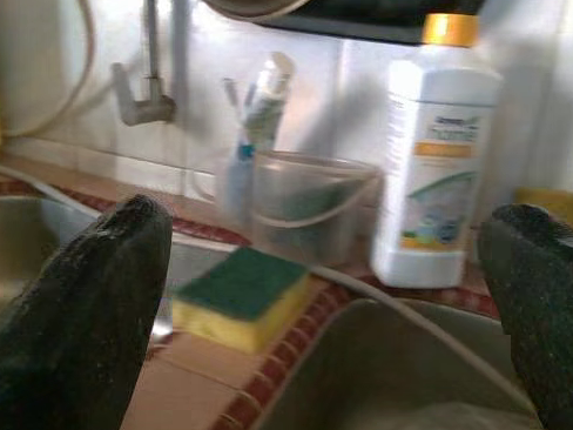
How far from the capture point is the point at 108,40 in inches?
22.87

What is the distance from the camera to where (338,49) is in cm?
46.6

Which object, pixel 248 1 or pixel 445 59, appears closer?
pixel 445 59

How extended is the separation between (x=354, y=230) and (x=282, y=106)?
0.137 metres

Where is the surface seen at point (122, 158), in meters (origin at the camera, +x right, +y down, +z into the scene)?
(-0.218, -0.076, 0.625)

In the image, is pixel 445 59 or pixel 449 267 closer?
pixel 445 59

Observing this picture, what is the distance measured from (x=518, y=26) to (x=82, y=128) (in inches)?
21.20

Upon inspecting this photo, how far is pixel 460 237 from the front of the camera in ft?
1.292

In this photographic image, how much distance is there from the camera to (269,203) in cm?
41.1

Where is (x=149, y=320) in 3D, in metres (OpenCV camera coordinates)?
(-0.026, 0.020, 0.090)

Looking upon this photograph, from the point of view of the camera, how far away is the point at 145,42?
0.523 metres

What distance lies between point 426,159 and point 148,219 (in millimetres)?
308

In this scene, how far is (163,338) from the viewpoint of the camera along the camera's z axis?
1.074 ft

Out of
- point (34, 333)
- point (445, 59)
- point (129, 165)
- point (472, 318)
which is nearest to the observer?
point (34, 333)

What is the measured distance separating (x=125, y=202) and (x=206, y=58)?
474 millimetres

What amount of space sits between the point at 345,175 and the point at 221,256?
5.84 inches

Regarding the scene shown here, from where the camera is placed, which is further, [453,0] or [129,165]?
[129,165]

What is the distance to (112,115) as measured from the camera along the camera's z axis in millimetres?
613

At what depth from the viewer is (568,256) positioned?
7.2cm

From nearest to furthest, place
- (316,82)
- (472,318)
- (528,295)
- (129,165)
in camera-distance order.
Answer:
1. (528,295)
2. (472,318)
3. (316,82)
4. (129,165)

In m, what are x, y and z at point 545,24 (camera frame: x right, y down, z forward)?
(0.217, -0.160, 0.388)

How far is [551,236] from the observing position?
0.078m

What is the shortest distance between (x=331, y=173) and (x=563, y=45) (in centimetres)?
22.0
